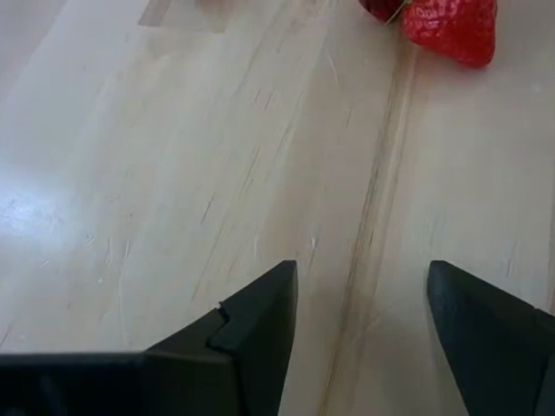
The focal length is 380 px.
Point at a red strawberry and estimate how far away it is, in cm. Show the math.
Location: (446, 24)
Opposite edges: (406, 34), (494, 34)
Size in pixels = 494 − 406 = 88 px
Real size ≈ 2.8 cm
Depth = focal length × real size ÷ size in pixels = 380 × 2.8 ÷ 88 = 12.1 cm
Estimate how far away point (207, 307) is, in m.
0.118
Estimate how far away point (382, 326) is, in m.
0.109
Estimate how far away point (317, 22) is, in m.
0.153
